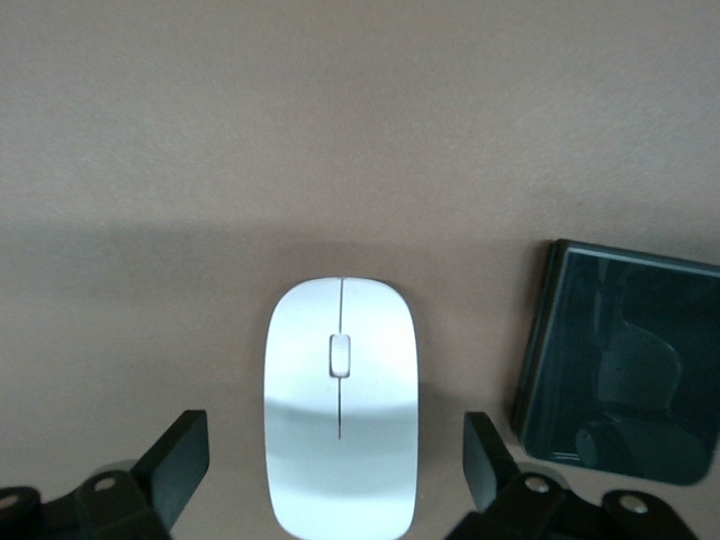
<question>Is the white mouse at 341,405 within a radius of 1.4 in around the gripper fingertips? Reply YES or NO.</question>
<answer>YES</answer>
